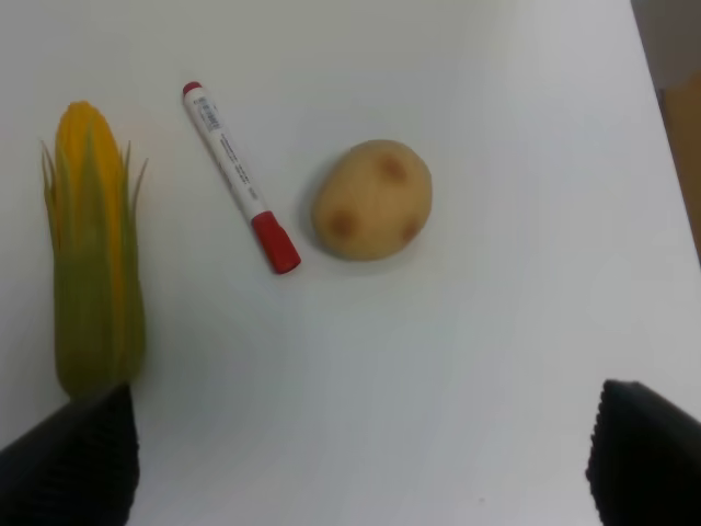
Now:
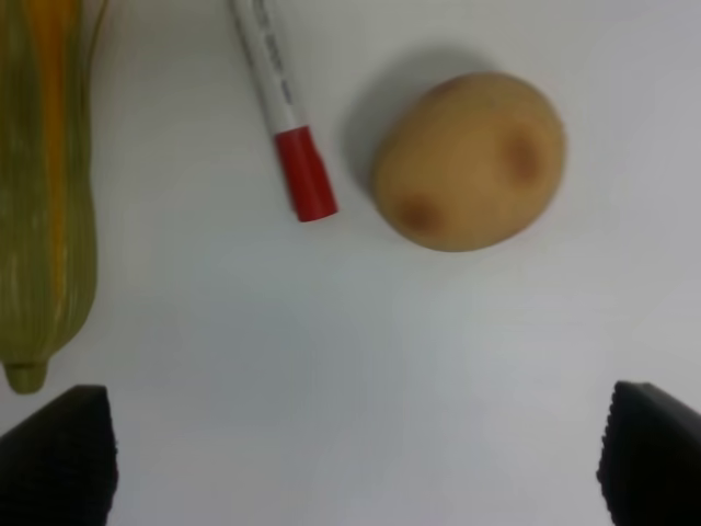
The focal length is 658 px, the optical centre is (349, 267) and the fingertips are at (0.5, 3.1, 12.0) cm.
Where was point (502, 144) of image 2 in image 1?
[378, 164]
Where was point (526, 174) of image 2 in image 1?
[398, 178]
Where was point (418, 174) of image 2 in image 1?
[335, 199]
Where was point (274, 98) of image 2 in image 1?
[246, 198]
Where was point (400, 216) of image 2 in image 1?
[332, 231]
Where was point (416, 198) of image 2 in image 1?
[338, 213]
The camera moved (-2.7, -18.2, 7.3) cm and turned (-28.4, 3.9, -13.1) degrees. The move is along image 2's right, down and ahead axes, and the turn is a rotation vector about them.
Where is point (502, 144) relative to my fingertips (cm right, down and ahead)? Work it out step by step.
In image 1: (378, 164)
Lens distortion: small
With the camera's turn undone = (378, 164) rotated by (28.4, -3.9, 13.1) degrees = (406, -223)
Shift in y = -223 - 144 = -367 px
Pixels from centre = -223 - 267 = -490 px
Depth = (focal length * move down - pixels from centre * move ahead) / shift = (658 * (-18.2) - (-490) * 7.3) / (-367) = (-11975.6 - (-3577)) / (-367) = -8398.6 / (-367) = 22.9 cm
Right of the camera = (x - centre x) * depth / focal length = (502 - 349) * 22.9 / 658 = 5.3 cm
Down from the camera = (y - centre y) * depth / focal length = (144 - 267) * 22.9 / 658 = -4.3 cm
Offset = (right, down, depth) - fingertips = (5.3, -4.3, 22.9) - (0.5, 3.1, 12.0) = (4.8, -7.4, 10.9) cm
Would the fingertips close on that exact spot? no
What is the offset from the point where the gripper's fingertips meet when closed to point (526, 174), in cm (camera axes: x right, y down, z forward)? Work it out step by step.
In image 1: (398, 178)
Lens distortion: small
With the camera's turn undone = (398, 178) rotated by (28.4, -3.9, 13.1) degrees = (425, -195)
Shift in y = -195 - 174 = -369 px
Pixels from centre = -195 - 267 = -462 px
Depth = (focal length * move down - pixels from centre * move ahead) / shift = (658 * (-18.2) - (-462) * 7.3) / (-369) = (-11975.6 - (-3372.6)) / (-369) = -8603 / (-369) = 23.3 cm
Right of the camera = (x - centre x) * depth / focal length = (526 - 349) * 23.3 / 658 = 6.3 cm
Down from the camera = (y - centre y) * depth / focal length = (174 - 267) * 23.3 / 658 = -3.3 cm
Offset = (right, down, depth) - fingertips = (6.3, -3.3, 23.3) - (0.5, 3.1, 12.0) = (5.8, -6.4, 11.3) cm
Would the fingertips close on that exact spot? no
